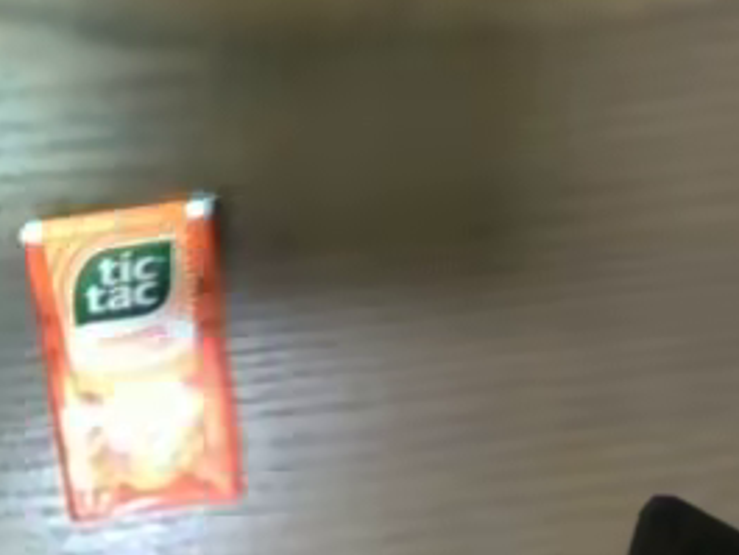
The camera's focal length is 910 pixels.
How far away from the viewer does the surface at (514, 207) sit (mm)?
217 mm
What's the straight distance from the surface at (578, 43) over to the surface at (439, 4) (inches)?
1.4 in
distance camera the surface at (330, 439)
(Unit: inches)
8.4 in
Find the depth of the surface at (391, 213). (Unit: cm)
20.8 cm
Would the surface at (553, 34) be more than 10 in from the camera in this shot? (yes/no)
No
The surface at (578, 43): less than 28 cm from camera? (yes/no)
Yes
